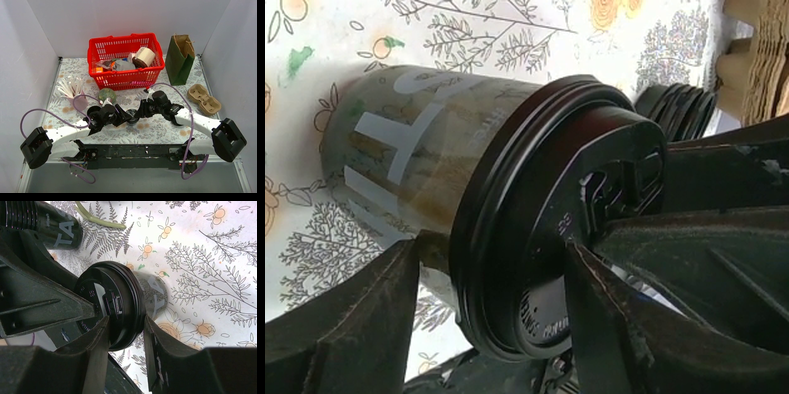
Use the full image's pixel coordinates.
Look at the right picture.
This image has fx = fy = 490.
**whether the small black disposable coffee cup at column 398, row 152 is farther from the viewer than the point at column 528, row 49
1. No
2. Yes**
1

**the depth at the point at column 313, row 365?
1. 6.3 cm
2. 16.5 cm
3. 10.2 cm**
1

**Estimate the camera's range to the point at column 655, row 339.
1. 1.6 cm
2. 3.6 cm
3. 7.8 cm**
3

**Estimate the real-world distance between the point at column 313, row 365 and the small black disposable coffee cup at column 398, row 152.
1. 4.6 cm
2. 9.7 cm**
2

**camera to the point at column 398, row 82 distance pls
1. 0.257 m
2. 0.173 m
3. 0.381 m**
2

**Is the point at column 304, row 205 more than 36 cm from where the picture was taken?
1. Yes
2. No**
2

